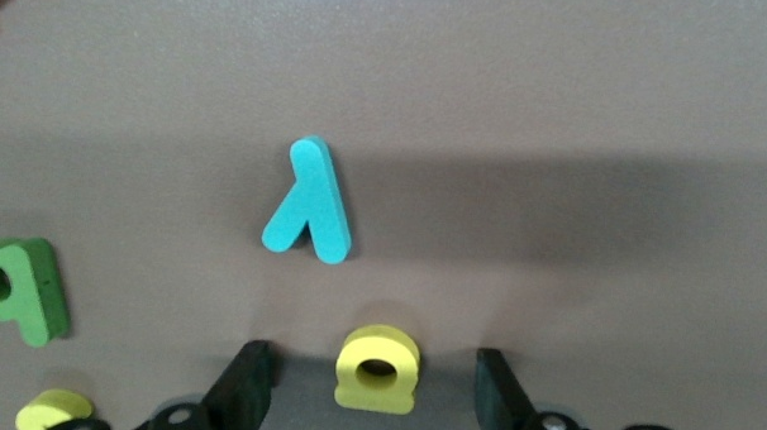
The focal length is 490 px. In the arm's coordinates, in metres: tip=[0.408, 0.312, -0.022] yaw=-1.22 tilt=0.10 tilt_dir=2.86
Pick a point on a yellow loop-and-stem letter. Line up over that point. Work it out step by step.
Yellow loop-and-stem letter: pixel (376, 367)
Where the gripper would land: (376, 367)
Gap right in the picture ≈ 0.001 m
Gap up in the picture ≈ 0.007 m
Picture right, in the arm's axes = (cos(yaw), sin(yaw)) = (cos(-1.22), sin(-1.22)) = (0.344, -0.939)
Picture up, in the arm's axes = (-sin(yaw), cos(yaw)) = (0.939, 0.344)
Move = gap right × picture right + gap up × picture up = 0.001 × (0.344, -0.939) + 0.007 × (0.939, 0.344) = (0.007, 0.001) m
Goal = tip + move = (0.408, 0.312) + (0.007, 0.001) = (0.415, 0.313) m
Length of the move = √(0.007² + 0.001²) = 0.007 m
Lined up before the move (within 0.02 m)? 0.007 < 0.02, so yes
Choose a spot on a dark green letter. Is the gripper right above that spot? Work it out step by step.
Dark green letter: pixel (27, 287)
Where the gripper would land: (376, 367)
Gap right in the picture ≈ -0.099 m
Gap up in the picture ≈ 0.035 m
Picture right, in the arm's axes = (cos(yaw), sin(yaw)) = (cos(-1.22), sin(-1.22)) = (0.344, -0.939)
Picture up, in the arm's axes = (-sin(yaw), cos(yaw)) = (0.939, 0.344)
Move = gap right × picture right + gap up × picture up = -0.099 × (0.344, -0.939) + 0.035 × (0.939, 0.344) = (-0.001, 0.105) m
Goal = tip + move = (0.408, 0.312) + (-0.001, 0.105) = (0.407, 0.417) m
Length of the move = √((-0.001)² + 0.105²) = 0.105 m
Lined up (within 0.02 m)? 0.105 ≥ 0.02, so no
